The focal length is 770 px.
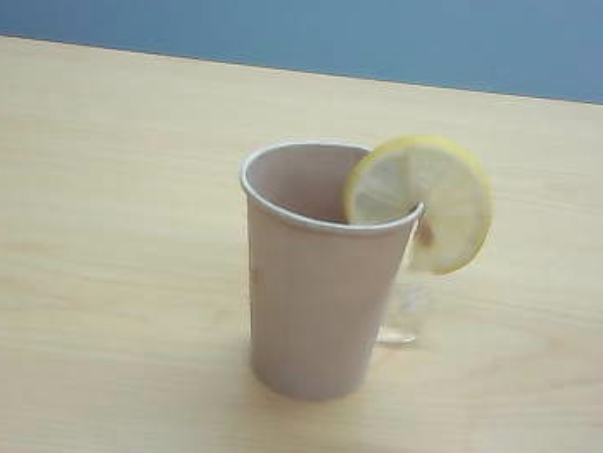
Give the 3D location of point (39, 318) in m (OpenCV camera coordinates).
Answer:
(-0.123, 0.043, 0.360)

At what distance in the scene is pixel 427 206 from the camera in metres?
0.297

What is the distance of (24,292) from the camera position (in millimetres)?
374

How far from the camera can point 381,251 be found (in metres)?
0.286

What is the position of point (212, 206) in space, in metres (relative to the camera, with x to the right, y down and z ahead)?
(-0.054, -0.012, 0.469)

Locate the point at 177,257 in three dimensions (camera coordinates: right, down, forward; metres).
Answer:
(-0.068, 0.017, 0.415)

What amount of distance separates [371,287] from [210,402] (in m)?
0.086

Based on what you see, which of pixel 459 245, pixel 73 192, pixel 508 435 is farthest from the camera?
pixel 73 192

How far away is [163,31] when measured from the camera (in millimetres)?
696

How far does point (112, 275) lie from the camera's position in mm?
395

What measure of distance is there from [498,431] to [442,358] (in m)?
0.048

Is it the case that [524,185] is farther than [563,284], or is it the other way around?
[524,185]

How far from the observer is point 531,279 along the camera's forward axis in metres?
0.431

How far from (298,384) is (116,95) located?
36.3 cm

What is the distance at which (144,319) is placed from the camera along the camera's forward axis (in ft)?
1.203

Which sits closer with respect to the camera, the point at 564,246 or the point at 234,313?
the point at 234,313

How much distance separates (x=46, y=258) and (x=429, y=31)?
0.418m

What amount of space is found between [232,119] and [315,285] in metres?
0.323

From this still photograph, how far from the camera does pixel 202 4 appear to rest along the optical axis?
0.682 metres

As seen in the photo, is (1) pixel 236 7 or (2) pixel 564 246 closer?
(2) pixel 564 246

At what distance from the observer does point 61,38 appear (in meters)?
0.705

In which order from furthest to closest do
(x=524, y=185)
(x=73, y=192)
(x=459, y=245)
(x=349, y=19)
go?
(x=349, y=19)
(x=524, y=185)
(x=73, y=192)
(x=459, y=245)

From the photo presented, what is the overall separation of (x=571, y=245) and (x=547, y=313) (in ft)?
0.267
